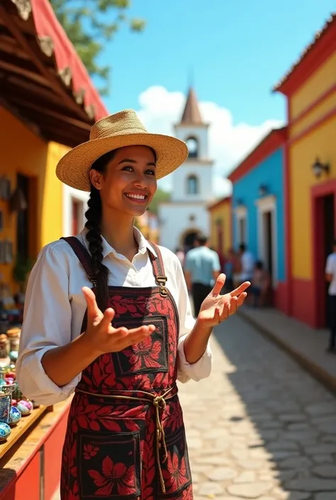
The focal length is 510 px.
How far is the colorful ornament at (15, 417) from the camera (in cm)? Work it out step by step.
Opposite edges: (14, 405), (12, 426)
Physical span ≈ 9.4 cm
Apparent span = √((14 − 12)² + (426 − 405)²) = 21 px
Depth = focal length × physical span / apparent span = 510 × 9.4 / 21 = 228.3 cm
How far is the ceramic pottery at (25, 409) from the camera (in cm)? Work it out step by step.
Opposite edges: (22, 400), (22, 416)
Physical span ≈ 7.9 cm
Apparent span = 416 − 400 = 16 px
Depth = focal length × physical span / apparent span = 510 × 7.9 / 16 = 251.8 cm
